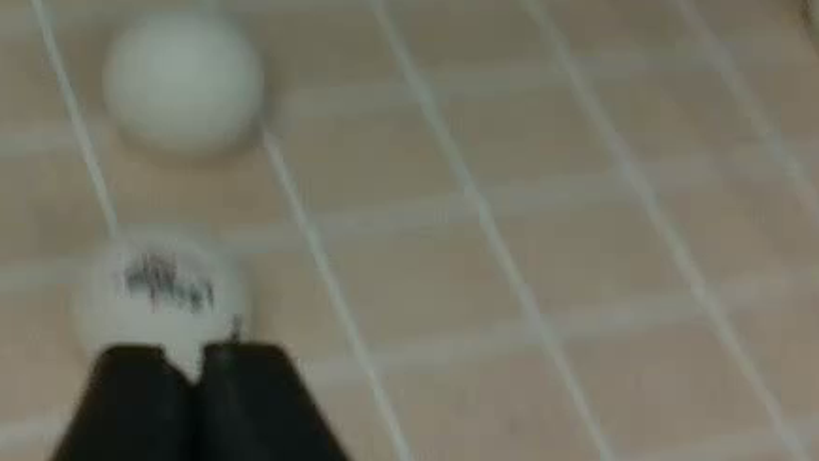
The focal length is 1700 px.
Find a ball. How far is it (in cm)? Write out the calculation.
Pixel: (185, 70)
Endpoints: (104, 84), (265, 84)
Size in pixels = 265 - 104 = 161 px
Actual size ~ 4.1 cm
Distance from the camera = focal length * actual size / size in pixels = 1700 * 4.1 / 161 = 43.3 cm
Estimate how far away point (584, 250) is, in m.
0.453
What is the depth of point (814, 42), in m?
0.536
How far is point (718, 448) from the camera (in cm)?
41.8
